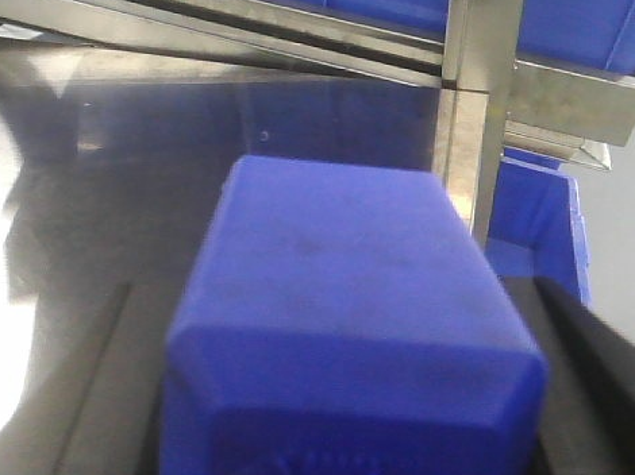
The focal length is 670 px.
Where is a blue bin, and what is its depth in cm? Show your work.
Pixel: (351, 348)
Edges: (172, 323), (522, 323)
Size in the image = 522 - 172 = 350 px
Physical size ≈ 4.0 cm
Distance = focal length × physical size / size in the image = 670 × 4.0 / 350 = 7.7 cm
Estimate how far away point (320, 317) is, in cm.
7.6
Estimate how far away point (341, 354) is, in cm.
7.2
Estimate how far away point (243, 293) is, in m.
0.080
